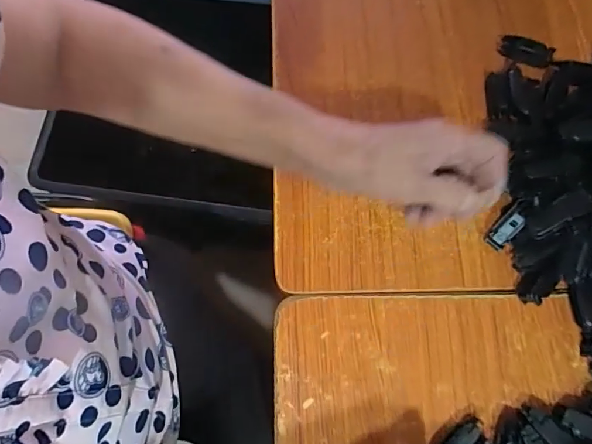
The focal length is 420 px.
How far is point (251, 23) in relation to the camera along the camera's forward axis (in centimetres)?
75.7

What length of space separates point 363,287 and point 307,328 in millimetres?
59

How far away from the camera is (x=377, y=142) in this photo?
26.2 cm

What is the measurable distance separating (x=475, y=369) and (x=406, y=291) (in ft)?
0.265

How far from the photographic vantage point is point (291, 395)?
335mm

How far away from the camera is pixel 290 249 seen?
0.363m

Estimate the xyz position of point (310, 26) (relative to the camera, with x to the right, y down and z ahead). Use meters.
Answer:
(0.014, -0.199, 0.425)

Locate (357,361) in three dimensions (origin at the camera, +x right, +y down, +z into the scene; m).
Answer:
(0.049, 0.111, 0.341)

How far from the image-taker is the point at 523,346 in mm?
346

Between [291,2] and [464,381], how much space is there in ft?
1.290

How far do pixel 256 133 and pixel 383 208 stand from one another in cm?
14.5

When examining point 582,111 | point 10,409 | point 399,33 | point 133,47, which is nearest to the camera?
point 10,409

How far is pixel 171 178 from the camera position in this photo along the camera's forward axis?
992 millimetres

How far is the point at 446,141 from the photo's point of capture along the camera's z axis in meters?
0.263

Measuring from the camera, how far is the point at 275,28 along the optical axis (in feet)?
1.398

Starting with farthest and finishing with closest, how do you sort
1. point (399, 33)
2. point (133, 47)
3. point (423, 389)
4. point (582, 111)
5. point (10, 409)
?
point (399, 33)
point (582, 111)
point (423, 389)
point (133, 47)
point (10, 409)

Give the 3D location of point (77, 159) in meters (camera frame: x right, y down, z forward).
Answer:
(-0.502, -0.145, 0.961)

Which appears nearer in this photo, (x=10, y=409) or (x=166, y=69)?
(x=10, y=409)

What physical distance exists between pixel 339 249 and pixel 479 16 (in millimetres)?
283

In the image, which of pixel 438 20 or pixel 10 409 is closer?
pixel 10 409

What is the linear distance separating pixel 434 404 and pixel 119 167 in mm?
870

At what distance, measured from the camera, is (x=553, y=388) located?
33.7cm

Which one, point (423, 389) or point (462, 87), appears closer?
point (423, 389)
